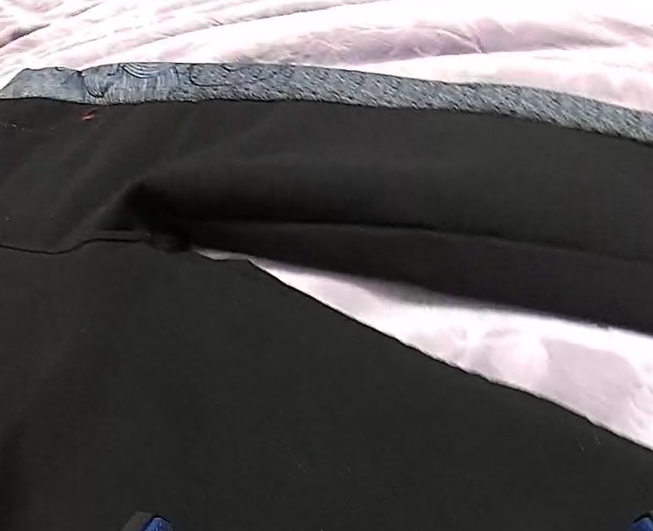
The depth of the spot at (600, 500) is 6.3 in.
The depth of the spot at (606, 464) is 6.6 in.
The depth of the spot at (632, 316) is 8.4 in.
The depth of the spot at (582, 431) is 7.1 in.
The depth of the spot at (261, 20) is 21.2 in.
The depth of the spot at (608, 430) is 7.1 in.
